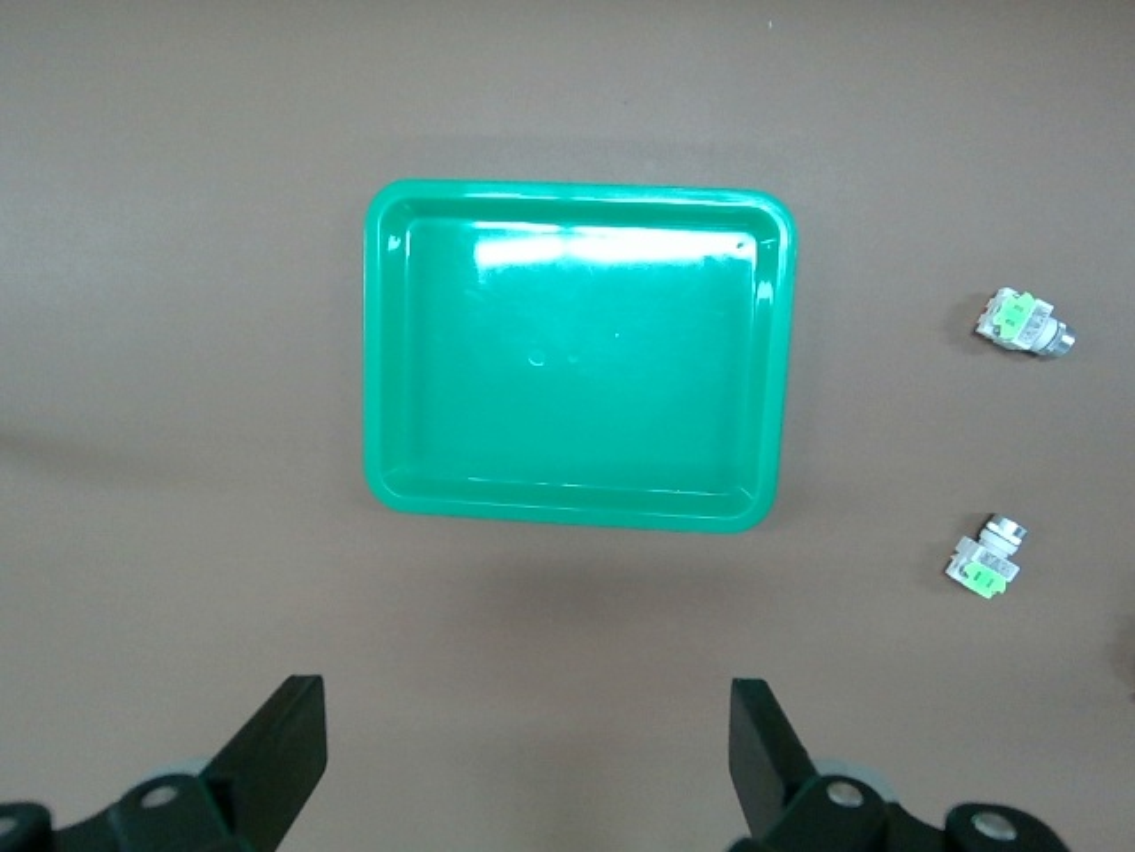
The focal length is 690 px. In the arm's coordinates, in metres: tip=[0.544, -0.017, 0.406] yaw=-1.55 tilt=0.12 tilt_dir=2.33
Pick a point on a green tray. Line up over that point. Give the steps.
Green tray: pixel (579, 355)
Spot straight below the gripper: (603, 427)
Offset right in the image ≈ -0.019 m
Offset up in the image ≈ 0.058 m
Image right, in the arm's axes = (cos(yaw), sin(yaw)) = (cos(-1.55), sin(-1.55)) = (0.021, -1.000)
Image up, in the arm's axes = (-sin(yaw), cos(yaw)) = (1.000, 0.021)
Move = offset right × image right + offset up × image up = -0.019 × (0.021, -1.000) + 0.058 × (1.000, 0.021) = (0.058, 0.020) m
Target = tip + move = (0.544, -0.017) + (0.058, 0.020) = (0.602, 0.003) m
Distance to move = √(0.058² + 0.020²) = 0.061 m
Lined up before the move (within 0.02 m)? 0.061 ≥ 0.02, so no
